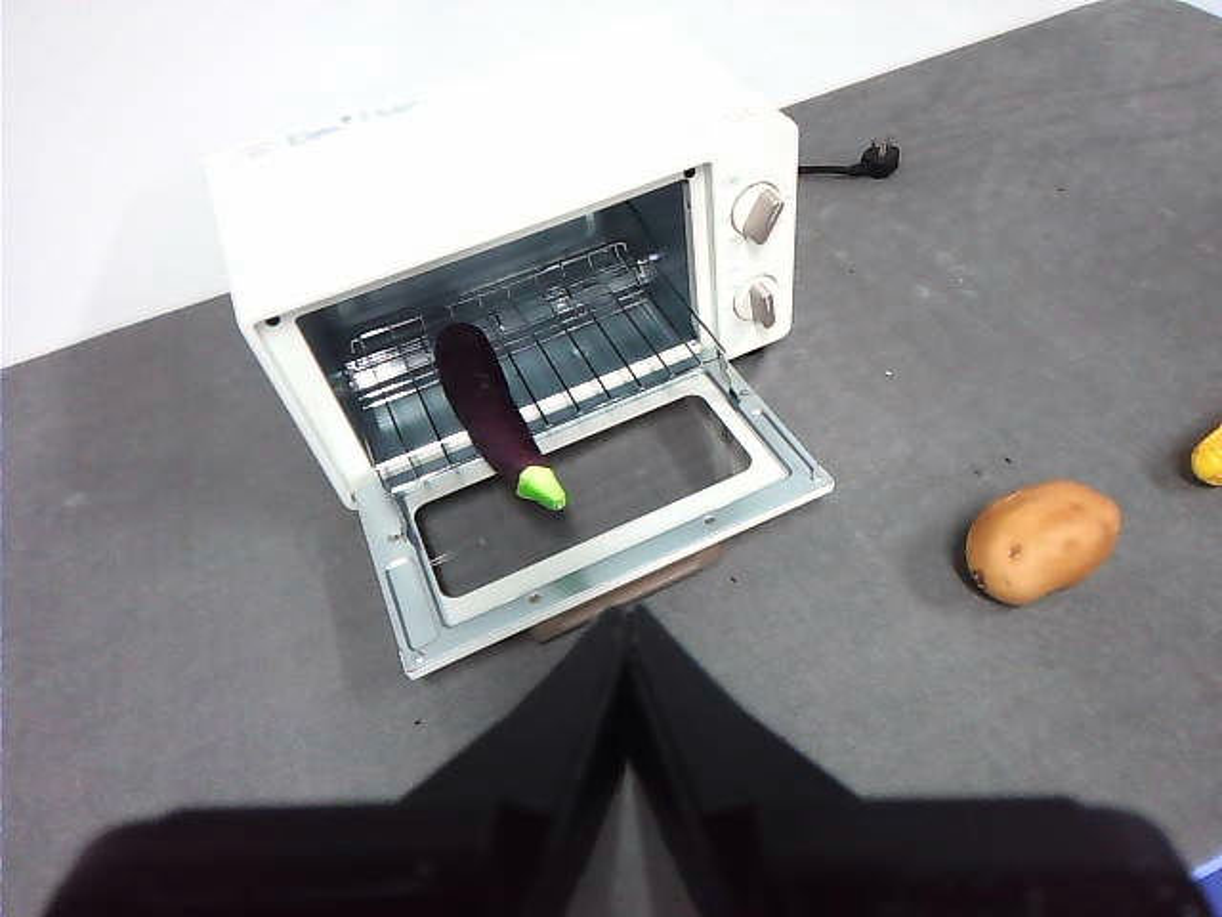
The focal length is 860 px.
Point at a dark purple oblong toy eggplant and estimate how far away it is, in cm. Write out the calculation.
Position in the image: (487, 405)
Opposite edges: (470, 436), (517, 412)
Size in the image = √((517 - 470)² + (436 - 412)²) = 53 px
True size ≈ 3.3 cm
Distance = focal length · true size / size in the image = 860 · 3.3 / 53 = 53.5 cm
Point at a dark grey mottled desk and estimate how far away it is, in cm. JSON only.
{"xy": [174, 497], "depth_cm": 68.2}
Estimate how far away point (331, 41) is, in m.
0.744
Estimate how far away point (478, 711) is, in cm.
53.5
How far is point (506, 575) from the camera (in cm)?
59.6
